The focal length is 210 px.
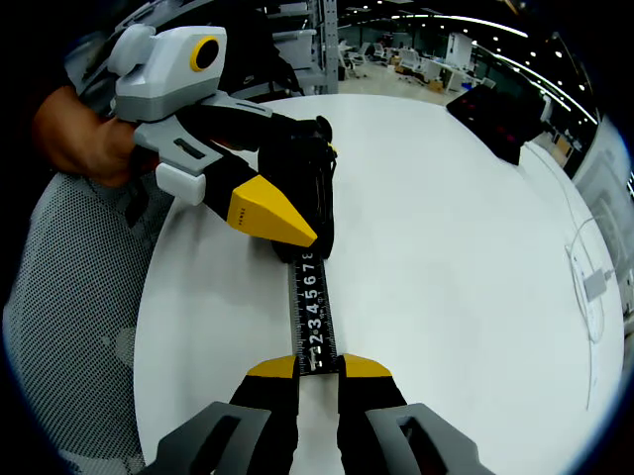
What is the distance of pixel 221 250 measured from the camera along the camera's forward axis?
17.5cm

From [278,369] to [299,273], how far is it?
65mm

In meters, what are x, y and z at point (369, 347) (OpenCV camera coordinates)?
(0.035, 0.065, 0.130)

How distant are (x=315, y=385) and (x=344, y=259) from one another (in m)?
0.097

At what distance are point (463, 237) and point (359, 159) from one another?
147 mm

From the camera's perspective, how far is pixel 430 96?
7.031ft

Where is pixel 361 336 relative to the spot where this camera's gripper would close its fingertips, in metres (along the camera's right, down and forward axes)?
(0.025, -0.003, 0.009)

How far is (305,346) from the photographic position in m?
0.109

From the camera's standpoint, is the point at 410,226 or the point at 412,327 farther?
the point at 410,226

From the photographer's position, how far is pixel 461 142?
266mm

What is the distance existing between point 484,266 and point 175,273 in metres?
0.293

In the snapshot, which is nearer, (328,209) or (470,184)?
(328,209)

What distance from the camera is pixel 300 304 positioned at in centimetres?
12.3

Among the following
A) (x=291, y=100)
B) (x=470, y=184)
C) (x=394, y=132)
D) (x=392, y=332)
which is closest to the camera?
(x=392, y=332)

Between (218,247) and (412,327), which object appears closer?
(412,327)

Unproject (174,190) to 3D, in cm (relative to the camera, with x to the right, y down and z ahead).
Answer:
(-8.3, -3.6, 9.7)

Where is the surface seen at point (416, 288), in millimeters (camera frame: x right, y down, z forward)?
(76, 28, 150)

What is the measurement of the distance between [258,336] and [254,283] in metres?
0.042

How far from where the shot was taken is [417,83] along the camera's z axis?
2381 mm

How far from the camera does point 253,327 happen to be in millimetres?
140

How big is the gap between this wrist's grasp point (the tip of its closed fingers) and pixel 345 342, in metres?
0.015

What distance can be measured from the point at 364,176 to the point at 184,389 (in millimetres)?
263

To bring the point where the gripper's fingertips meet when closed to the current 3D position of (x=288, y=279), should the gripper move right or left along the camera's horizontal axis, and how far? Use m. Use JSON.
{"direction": "left", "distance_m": 0.027}

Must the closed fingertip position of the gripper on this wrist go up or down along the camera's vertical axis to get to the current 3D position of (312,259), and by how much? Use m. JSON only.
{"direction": "up", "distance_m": 0.056}

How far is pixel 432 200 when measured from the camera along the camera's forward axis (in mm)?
196

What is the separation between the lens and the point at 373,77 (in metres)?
2.460

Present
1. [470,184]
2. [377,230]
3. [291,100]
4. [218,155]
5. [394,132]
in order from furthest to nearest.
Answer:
[291,100]
[394,132]
[470,184]
[377,230]
[218,155]
